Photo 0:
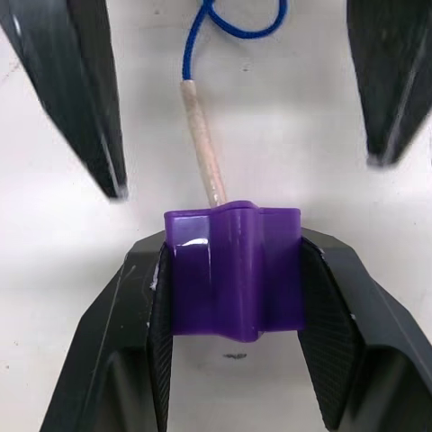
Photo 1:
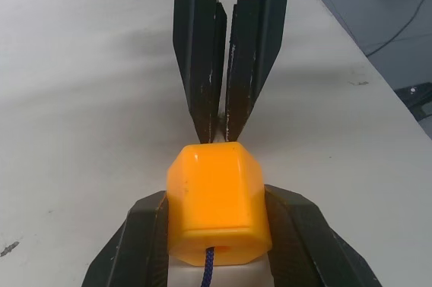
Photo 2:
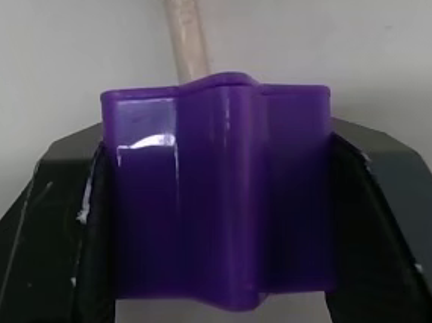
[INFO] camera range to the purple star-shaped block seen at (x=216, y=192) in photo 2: 8 cm.
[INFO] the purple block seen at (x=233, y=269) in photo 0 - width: 3 cm.
